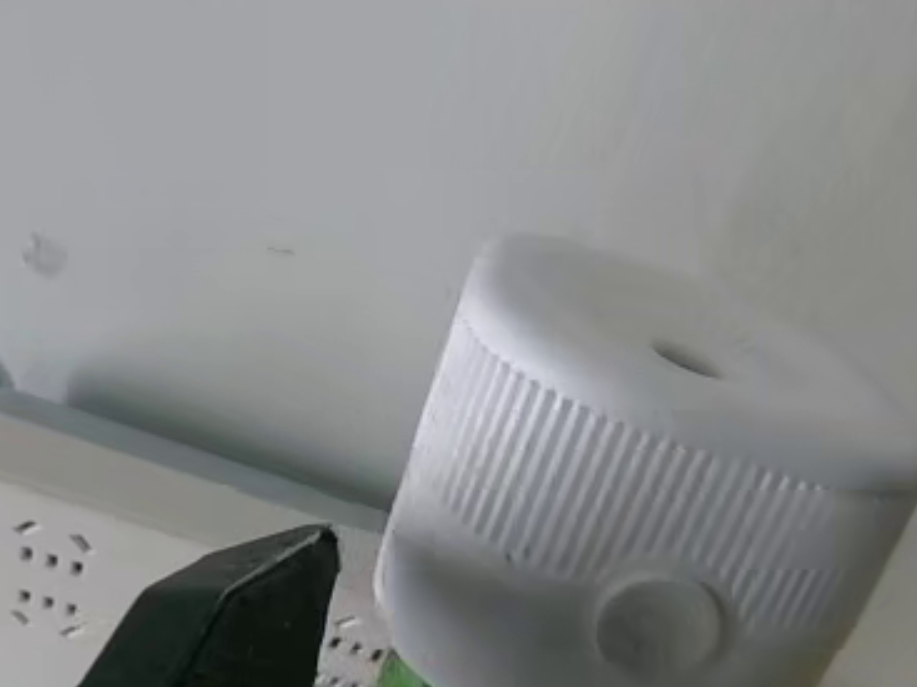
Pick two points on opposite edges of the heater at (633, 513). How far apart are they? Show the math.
Real span: about 4.7 cm
Endpoints: (412, 440), (870, 592)
Span in pixels = sqrt((870 - 412)^2 + (592 - 440)^2) = 483 px
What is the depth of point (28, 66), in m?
0.211
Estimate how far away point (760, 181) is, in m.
0.217
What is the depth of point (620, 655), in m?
0.093
